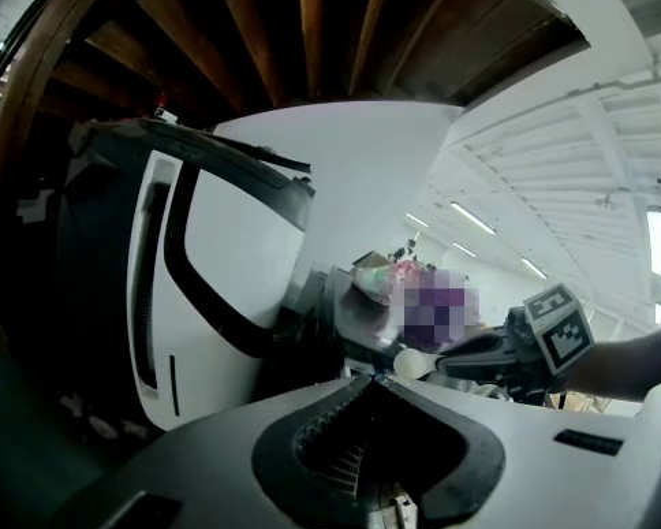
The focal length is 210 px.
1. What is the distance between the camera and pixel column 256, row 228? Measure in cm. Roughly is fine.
44 centimeters
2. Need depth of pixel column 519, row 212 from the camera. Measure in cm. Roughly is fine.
240 centimeters
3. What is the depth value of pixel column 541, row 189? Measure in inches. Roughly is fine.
66 inches
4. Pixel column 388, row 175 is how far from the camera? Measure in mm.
1608 millimeters
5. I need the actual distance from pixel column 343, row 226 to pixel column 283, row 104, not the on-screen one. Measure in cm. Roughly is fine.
108 centimeters
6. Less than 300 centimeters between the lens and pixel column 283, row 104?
yes
